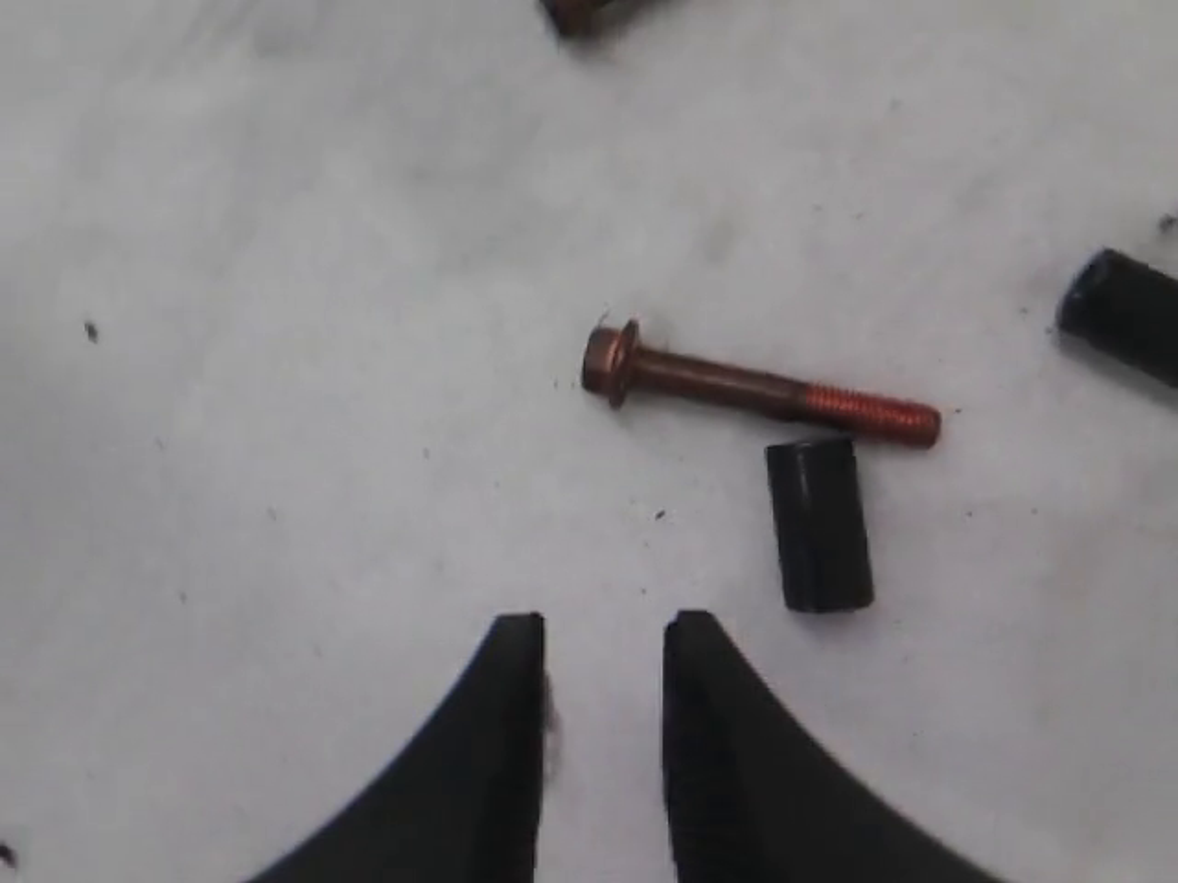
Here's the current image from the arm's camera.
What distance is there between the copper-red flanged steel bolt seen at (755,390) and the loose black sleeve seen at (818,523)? around 3.0 centimeters
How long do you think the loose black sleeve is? around 3.4 centimeters
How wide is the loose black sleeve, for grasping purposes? around 1.8 centimeters
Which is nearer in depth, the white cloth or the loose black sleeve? the loose black sleeve
